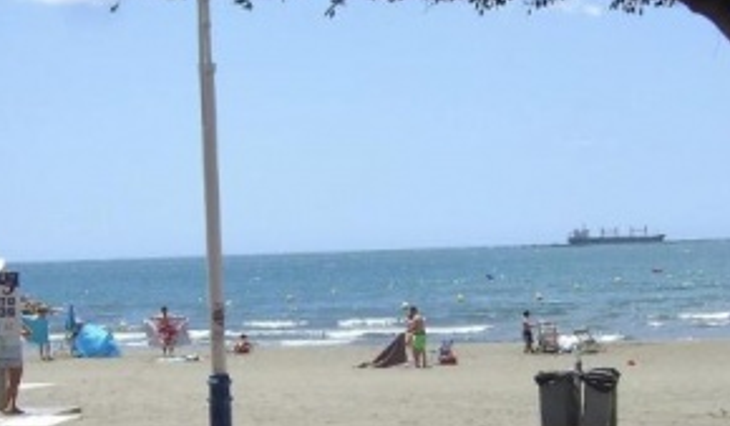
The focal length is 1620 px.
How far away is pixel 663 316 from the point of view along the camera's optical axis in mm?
74660

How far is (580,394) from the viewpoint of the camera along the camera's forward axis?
56.0 ft

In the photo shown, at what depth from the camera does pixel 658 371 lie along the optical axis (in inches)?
1447

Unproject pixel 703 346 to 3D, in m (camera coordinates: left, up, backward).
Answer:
(-10.05, -3.96, -47.83)

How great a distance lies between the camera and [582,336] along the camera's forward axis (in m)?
50.5

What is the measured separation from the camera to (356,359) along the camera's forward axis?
46.8 metres

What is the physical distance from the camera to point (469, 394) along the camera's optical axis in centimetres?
2892

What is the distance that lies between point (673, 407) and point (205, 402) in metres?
8.09

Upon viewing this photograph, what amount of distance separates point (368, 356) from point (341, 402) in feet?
66.3

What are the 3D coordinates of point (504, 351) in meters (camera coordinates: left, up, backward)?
(-4.14, -4.11, -47.81)

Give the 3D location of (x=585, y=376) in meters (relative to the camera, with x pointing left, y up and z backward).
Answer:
(-2.33, -1.73, -17.07)

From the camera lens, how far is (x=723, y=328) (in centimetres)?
6328

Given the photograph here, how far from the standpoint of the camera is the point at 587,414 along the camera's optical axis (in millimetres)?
17143

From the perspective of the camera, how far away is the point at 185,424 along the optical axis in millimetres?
23852
